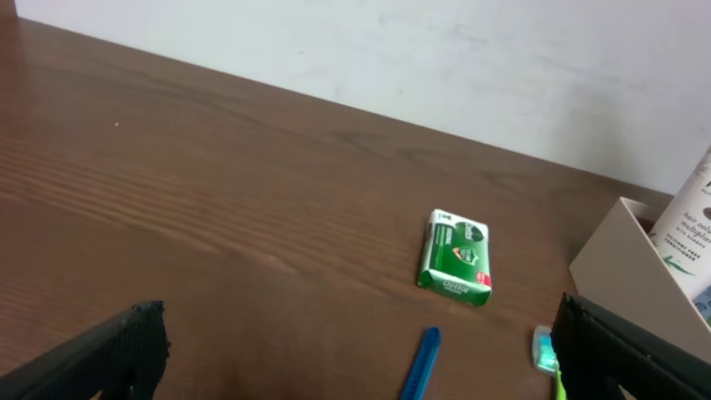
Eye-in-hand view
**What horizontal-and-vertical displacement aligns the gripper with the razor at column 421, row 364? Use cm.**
4.7 right / 16.4 down

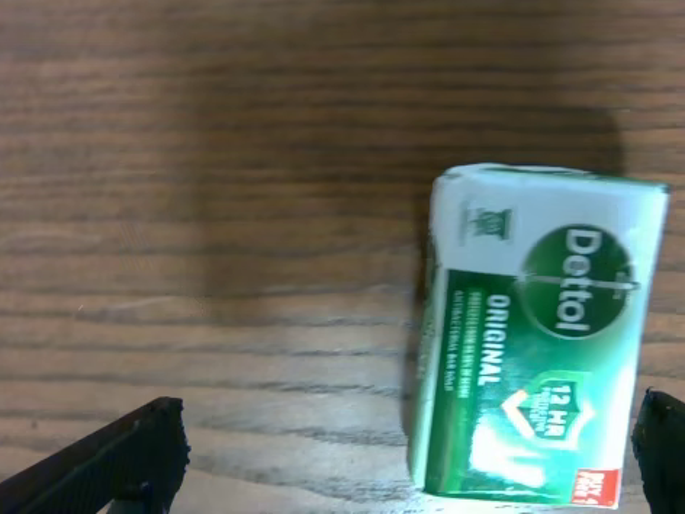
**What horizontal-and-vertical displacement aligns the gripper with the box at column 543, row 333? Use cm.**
3.5 right / 0.5 up

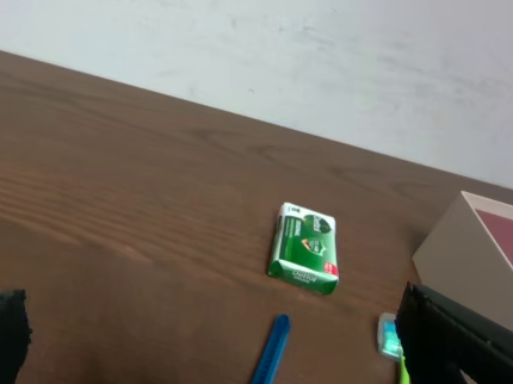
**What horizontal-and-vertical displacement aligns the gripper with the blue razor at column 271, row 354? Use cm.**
4.7 right / 16.4 down

